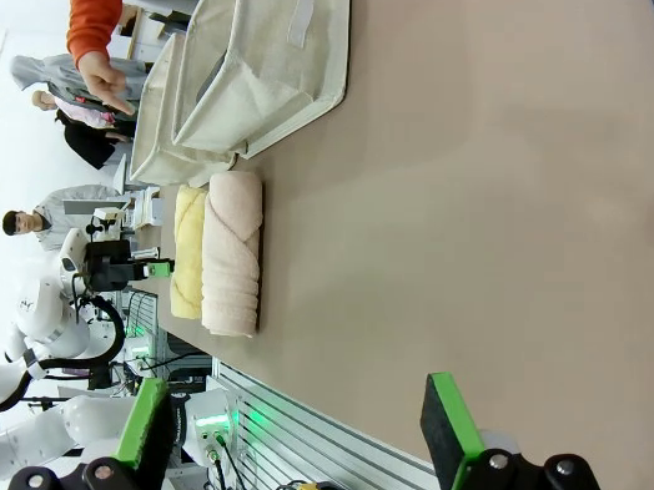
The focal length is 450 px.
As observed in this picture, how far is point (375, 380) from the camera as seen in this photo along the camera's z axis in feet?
1.23

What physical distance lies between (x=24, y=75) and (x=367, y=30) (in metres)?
2.65

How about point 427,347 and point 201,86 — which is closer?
point 427,347

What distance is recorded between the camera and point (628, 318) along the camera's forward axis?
20.1 cm

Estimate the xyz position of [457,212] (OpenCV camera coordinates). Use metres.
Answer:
(0.093, -0.024, 0.314)

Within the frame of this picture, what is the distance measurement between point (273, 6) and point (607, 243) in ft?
1.19

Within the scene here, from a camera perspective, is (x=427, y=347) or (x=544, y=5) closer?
(x=544, y=5)

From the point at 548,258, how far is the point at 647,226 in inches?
2.62

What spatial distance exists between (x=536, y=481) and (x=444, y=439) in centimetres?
3.0

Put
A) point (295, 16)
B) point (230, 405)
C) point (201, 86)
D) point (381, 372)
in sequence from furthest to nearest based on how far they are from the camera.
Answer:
point (230, 405) → point (201, 86) → point (295, 16) → point (381, 372)

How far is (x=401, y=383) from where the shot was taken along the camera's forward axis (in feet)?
1.13

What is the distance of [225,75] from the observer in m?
0.40

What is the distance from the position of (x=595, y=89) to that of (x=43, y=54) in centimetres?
593.7

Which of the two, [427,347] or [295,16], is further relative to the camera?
[295,16]

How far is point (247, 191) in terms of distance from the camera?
1.878 feet

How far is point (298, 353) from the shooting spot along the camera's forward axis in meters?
0.49

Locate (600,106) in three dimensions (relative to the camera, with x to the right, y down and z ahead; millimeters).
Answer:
(159, -82, 221)

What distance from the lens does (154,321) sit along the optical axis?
6.917 ft

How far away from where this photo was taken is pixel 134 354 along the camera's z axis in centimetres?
200.5

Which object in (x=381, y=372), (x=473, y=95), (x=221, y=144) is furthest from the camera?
(x=221, y=144)

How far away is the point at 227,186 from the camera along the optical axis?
0.57 meters

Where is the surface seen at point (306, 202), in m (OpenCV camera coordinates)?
(-0.023, -0.047, 0.501)

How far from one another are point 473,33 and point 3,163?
5399 millimetres
